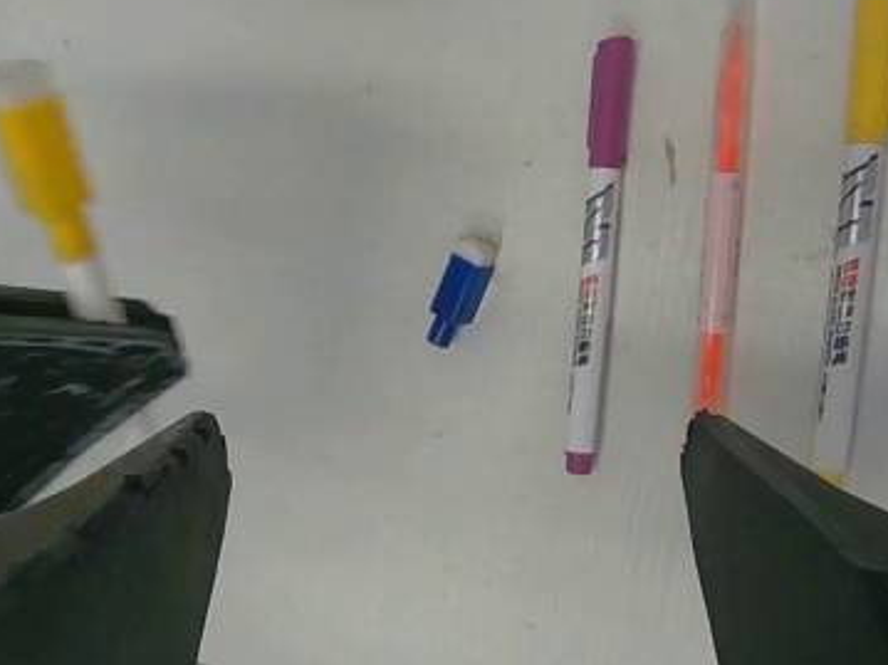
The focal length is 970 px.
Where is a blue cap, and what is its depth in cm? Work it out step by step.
Pixel: (471, 268)
Opposite edges: (438, 347), (482, 239)
Size in the image = √((482 − 438)² + (347 − 239)²) = 117 px
Real size ≈ 4.1 cm
Distance from the camera = focal length × real size ÷ size in the image = 970 × 4.1 ÷ 117 = 34.0 cm
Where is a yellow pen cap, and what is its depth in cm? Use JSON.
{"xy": [884, 21], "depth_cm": 26.3}
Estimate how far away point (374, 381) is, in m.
0.368
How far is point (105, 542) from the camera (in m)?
0.099
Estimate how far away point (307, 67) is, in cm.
38.5
